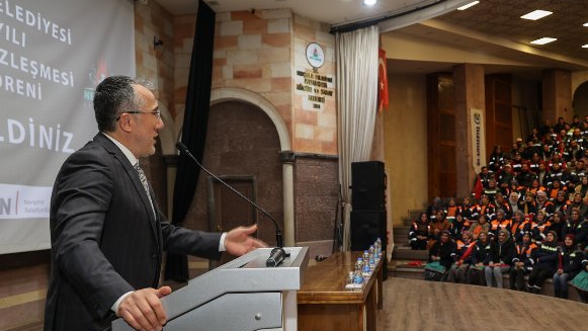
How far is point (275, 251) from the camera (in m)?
1.279
